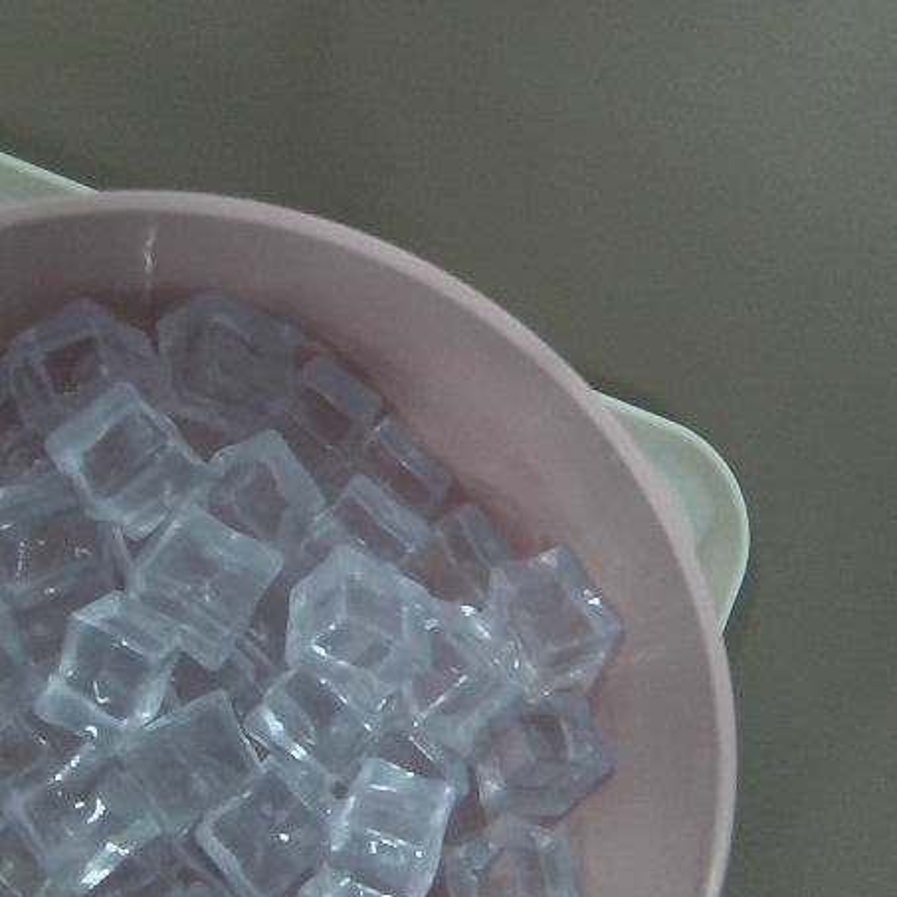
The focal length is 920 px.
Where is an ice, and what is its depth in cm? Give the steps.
Pixel: (123, 454)
Edge pixels: (85, 408), (167, 513)
Size in the image = √((167 − 85)² + (513 − 408)²) = 133 px
Physical size ≈ 2.7 cm
Depth = focal length × physical size / size in the image = 920 × 2.7 / 133 = 18.7 cm
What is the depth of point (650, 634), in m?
0.183
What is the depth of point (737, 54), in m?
0.259
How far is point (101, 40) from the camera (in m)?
0.242
